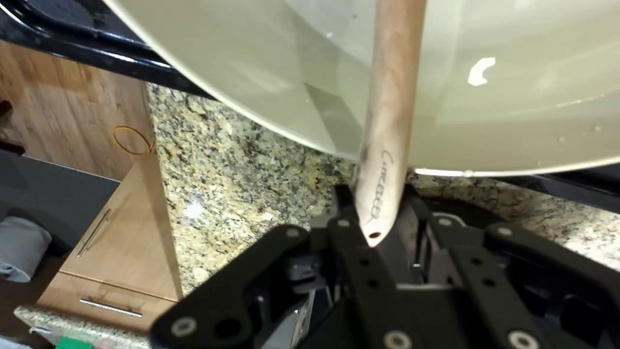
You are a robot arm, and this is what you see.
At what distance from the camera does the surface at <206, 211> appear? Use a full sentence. The estimated depth of the surface at <206, 211> from the camera is 0.450 m.
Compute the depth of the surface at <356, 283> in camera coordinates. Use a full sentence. Looking through the camera, the surface at <356, 283> is about 0.089 m away.
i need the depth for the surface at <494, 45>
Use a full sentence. In camera coordinates, the surface at <494, 45> has a depth of 0.168 m.
